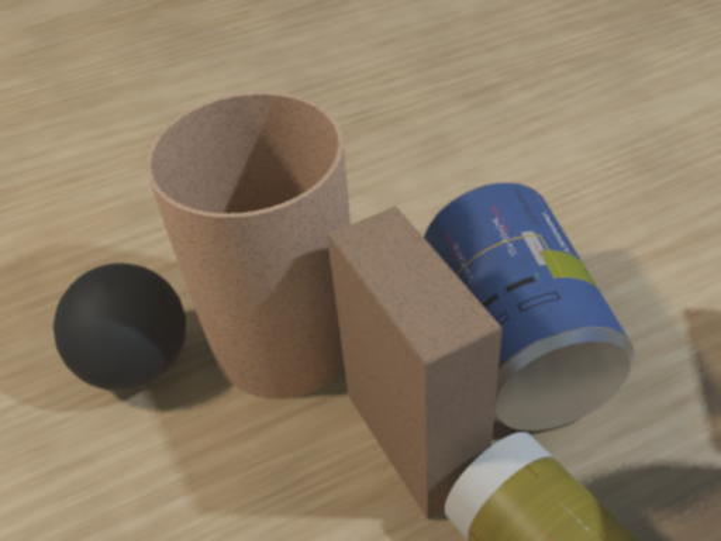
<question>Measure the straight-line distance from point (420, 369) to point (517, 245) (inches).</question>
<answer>Approx. 4.6 inches</answer>
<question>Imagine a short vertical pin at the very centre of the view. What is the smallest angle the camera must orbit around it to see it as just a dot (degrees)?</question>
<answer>Approx. 43°</answer>
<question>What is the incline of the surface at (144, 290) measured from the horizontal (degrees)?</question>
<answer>Approx. 36°</answer>
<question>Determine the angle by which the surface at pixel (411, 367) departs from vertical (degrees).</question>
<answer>Approx. 0°</answer>
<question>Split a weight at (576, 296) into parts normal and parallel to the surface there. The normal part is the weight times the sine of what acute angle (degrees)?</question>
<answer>Approx. 70°</answer>
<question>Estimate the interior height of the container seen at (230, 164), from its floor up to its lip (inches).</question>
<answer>Approx. 5.0 inches</answer>
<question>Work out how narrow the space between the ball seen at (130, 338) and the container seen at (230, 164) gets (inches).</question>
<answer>Approx. 0.3 inches</answer>
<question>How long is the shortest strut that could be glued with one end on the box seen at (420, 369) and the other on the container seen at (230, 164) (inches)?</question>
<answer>Approx. 0.4 inches</answer>
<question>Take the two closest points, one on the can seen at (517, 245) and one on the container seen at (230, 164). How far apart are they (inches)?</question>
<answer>Approx. 1.6 inches</answer>
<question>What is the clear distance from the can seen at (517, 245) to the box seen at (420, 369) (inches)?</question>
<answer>Approx. 0.4 inches</answer>
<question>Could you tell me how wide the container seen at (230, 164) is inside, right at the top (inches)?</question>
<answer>Approx. 3.3 inches</answer>
